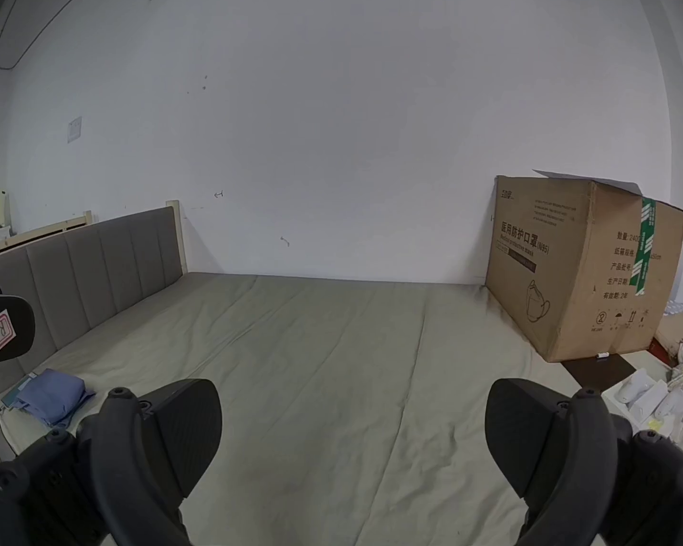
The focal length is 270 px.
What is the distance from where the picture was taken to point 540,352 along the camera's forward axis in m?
0.63

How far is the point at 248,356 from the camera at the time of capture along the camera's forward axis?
662 millimetres

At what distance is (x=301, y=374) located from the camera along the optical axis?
0.61 m

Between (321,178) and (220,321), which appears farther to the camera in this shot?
(321,178)

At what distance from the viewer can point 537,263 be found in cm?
69.1

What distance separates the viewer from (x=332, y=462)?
38.5cm

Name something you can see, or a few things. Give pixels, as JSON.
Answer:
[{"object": "blue folded garment", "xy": [52, 396]}]

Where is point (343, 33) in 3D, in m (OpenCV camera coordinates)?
(-0.001, -1.019, 0.854)

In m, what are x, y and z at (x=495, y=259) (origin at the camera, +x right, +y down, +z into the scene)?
(0.651, -0.054, 1.026)

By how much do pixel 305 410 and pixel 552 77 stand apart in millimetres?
1573

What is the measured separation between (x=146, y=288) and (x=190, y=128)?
0.79m

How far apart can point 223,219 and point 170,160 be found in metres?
0.45

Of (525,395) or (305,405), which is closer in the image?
(525,395)

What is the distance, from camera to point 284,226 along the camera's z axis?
3.876ft

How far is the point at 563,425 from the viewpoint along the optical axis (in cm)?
4.9

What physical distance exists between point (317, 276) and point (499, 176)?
922 millimetres

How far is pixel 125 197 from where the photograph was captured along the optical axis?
1.24 meters
